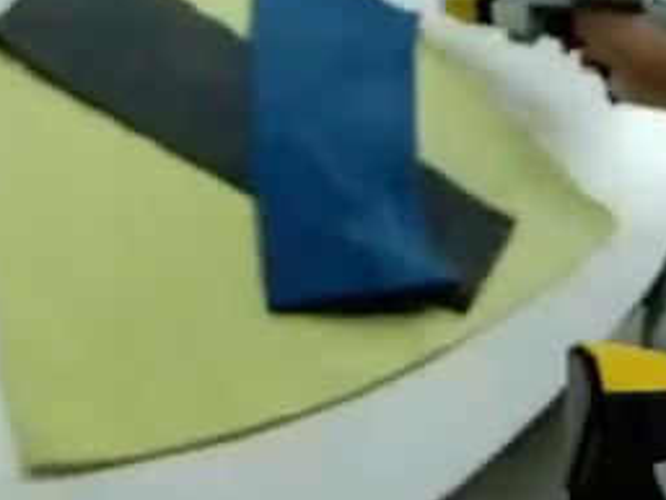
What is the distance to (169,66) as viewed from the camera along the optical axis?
0.300 metres

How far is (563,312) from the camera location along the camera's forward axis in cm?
29.9

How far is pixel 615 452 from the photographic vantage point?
7.9cm

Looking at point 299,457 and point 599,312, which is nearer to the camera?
point 299,457

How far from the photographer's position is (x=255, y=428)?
201 mm

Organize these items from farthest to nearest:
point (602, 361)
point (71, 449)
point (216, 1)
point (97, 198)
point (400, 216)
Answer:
point (216, 1), point (400, 216), point (97, 198), point (71, 449), point (602, 361)

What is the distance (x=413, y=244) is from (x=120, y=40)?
20.8 cm

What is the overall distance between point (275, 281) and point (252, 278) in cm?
1.0

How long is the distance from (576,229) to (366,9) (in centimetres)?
24.5

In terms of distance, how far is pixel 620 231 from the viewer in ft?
1.221

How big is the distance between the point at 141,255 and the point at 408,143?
18.3cm

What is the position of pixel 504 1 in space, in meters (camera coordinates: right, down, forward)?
(0.137, -0.182, 0.379)

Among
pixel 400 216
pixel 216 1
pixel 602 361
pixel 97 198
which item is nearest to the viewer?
pixel 602 361

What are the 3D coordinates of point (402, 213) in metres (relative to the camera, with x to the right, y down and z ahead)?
(0.037, -0.018, 0.290)

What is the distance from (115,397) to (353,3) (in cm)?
36.4

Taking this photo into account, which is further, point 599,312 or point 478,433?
point 599,312

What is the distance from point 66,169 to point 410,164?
0.635ft

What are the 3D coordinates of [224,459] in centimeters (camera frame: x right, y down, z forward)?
(-3.6, 7.8, 18.8)

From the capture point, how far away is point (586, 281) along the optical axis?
32.3 cm

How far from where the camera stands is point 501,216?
1.072 ft

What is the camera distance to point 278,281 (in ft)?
0.791

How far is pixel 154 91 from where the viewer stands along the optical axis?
0.282 metres

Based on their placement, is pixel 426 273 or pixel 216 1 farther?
pixel 216 1
